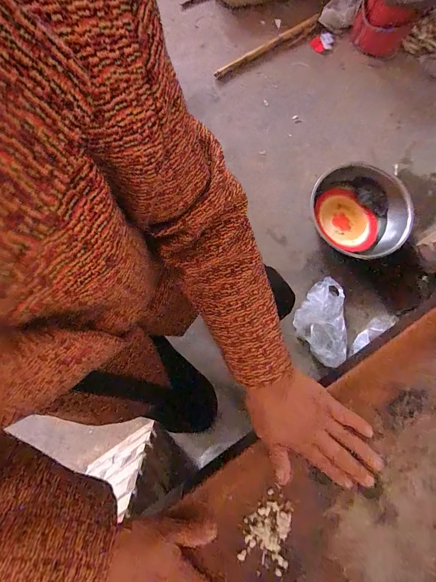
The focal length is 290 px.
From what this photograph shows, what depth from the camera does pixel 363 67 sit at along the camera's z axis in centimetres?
102.0

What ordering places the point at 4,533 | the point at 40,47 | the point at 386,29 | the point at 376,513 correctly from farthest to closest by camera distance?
the point at 386,29
the point at 376,513
the point at 4,533
the point at 40,47

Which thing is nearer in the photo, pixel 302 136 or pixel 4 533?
pixel 4 533

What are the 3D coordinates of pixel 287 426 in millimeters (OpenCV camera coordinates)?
(75, 142, 367)

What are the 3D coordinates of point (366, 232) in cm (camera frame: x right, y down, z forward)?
(48.9, -21.5, 97.9)

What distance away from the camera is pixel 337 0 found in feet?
3.139

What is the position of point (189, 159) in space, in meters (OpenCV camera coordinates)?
(-0.026, -0.116, 0.231)

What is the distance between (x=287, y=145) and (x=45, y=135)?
1.072 m

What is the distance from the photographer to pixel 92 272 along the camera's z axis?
172 mm

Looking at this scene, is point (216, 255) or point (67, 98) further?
point (216, 255)

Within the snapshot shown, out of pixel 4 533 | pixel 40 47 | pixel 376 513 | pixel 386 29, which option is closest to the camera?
pixel 40 47

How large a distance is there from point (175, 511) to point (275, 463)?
120 millimetres

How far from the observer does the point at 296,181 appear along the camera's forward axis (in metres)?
1.007

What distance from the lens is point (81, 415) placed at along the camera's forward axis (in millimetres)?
461

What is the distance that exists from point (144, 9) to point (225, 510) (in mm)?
465

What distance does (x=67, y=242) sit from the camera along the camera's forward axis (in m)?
0.149

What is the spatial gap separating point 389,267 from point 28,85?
1.043 m

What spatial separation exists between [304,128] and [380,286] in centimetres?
61.3

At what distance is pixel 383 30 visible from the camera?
0.942m

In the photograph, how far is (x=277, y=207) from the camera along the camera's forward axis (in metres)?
1.011

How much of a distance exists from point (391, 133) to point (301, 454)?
1.160 m

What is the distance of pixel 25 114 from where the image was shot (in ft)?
0.340
